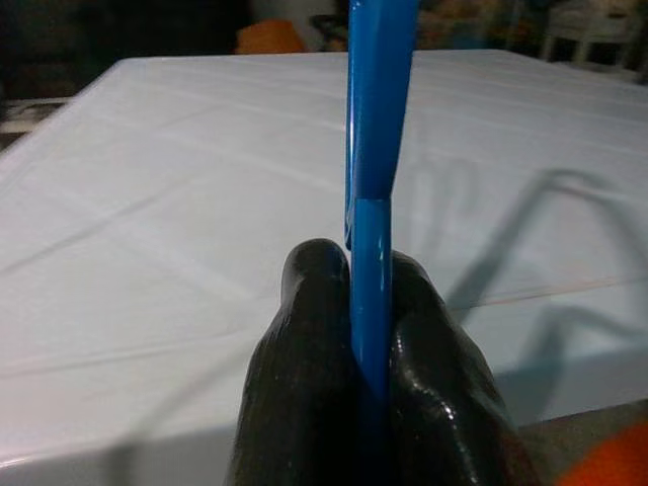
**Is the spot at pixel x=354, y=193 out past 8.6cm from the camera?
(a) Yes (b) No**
b

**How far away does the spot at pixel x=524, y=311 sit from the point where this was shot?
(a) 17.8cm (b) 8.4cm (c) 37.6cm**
a

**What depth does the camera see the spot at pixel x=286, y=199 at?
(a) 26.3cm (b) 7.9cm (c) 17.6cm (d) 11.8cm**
a

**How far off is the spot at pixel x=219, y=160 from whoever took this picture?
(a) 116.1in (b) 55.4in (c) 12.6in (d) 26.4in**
c

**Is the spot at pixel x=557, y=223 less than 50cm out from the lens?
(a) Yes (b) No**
a

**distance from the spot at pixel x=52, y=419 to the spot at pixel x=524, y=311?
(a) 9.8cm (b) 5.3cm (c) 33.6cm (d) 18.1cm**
d

